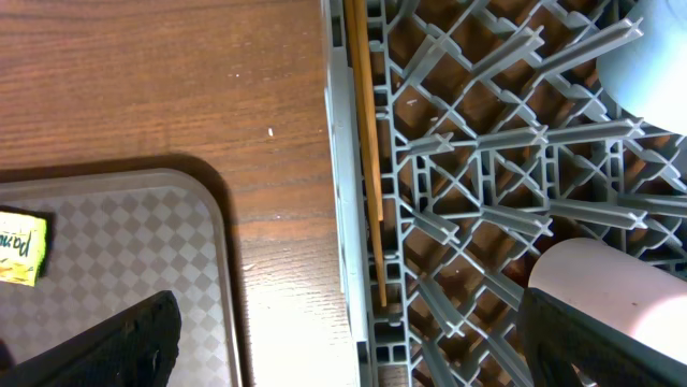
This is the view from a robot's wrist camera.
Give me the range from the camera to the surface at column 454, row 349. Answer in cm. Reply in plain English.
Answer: The depth is 29 centimetres.
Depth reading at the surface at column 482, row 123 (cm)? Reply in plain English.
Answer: The depth is 28 centimetres.
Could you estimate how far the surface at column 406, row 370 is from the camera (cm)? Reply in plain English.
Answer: Somewhere near 28 centimetres.
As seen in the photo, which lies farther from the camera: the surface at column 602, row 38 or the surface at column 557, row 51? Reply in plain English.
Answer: Farther: the surface at column 557, row 51
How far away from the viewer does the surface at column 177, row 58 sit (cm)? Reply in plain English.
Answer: Estimated at 28 centimetres.
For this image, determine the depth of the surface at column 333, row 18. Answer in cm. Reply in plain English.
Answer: The depth is 19 centimetres.
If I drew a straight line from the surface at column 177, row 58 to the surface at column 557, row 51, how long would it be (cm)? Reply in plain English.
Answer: ~30 centimetres
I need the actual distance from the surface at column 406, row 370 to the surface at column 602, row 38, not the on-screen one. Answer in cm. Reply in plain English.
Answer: Best guess: 27 centimetres.
